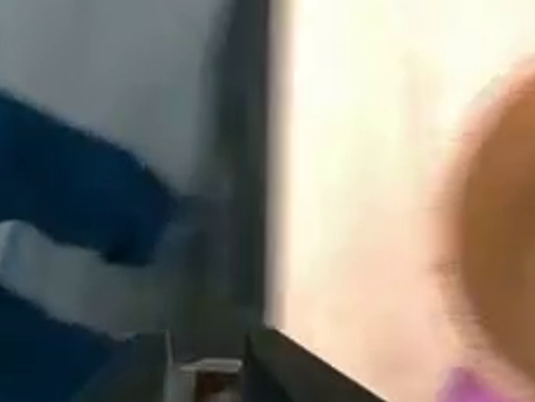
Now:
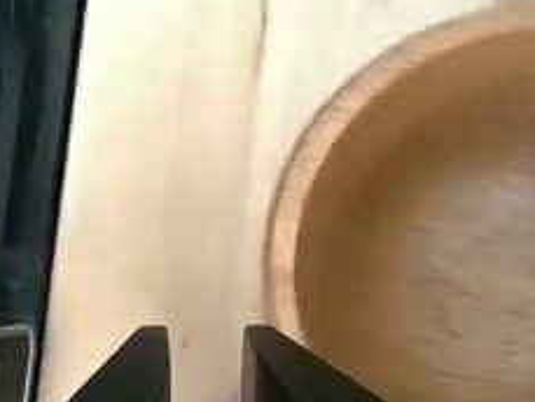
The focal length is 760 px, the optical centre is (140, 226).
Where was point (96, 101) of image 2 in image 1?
[297, 181]
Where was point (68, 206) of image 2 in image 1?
[283, 266]
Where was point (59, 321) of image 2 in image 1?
hidden
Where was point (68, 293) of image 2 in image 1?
hidden
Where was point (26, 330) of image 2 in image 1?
hidden
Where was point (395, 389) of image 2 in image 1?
out of view
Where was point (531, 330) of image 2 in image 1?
out of view
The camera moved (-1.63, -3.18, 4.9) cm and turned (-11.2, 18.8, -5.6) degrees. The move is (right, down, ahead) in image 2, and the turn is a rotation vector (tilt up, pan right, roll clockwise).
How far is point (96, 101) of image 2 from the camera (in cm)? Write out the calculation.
In image 1: (297, 181)
Lens distortion: small
With the camera's turn undone = (297, 181) rotated by (11.2, -18.8, 5.6) degrees = (57, 32)
Disparity in y = 32 - 101 = -69 px
Pixels from centre = 32 - 226 = -194 px
Depth = (focal length × move down - pixels from centre × move ahead) / disparity = (760 × (-3.18) - (-194) × 4.9) / (-69) = (-2416.8 - (-950.6)) / (-69) = -1466.2 / (-69) = 21.2 cm
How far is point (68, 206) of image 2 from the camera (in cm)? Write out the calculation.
In image 1: (283, 266)
Lens distortion: small
With the camera's turn undone = (283, 266) rotated by (11.2, -18.8, 5.6) degrees = (34, 117)
Disparity in y = 117 - 206 = -89 px
Pixels from centre = 117 - 226 = -109 px
Depth = (focal length × move down - pixels from centre × move ahead) / disparity = (760 × (-3.18) - (-109) × 4.9) / (-89) = (-2416.8 - (-534.1)) / (-89) = -1882.7 / (-89) = 21.2 cm
